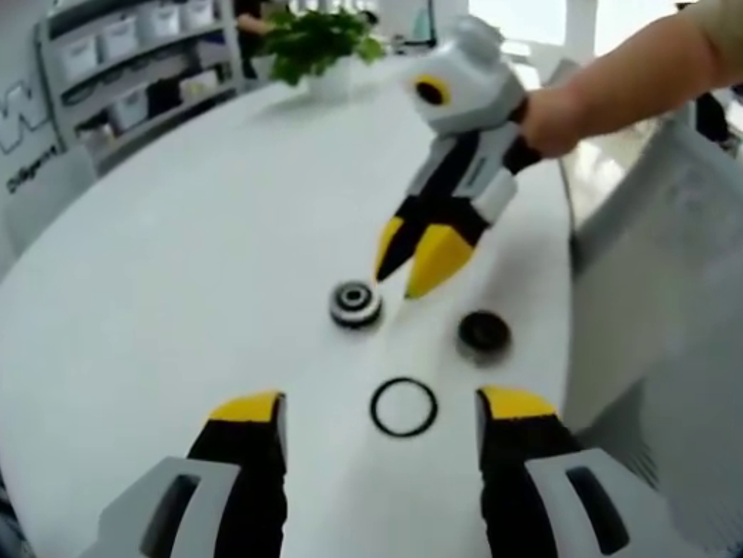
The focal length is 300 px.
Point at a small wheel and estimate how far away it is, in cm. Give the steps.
Location: (356, 305)
Edges: (329, 304), (380, 304)
Size in the image = 380 − 329 = 51 px
Real size ≈ 4.1 cm
Distance = focal length × real size / size in the image = 300 × 4.1 / 51 = 24.1 cm
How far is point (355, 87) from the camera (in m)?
0.897
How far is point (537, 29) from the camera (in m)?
3.217
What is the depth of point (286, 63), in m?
0.682
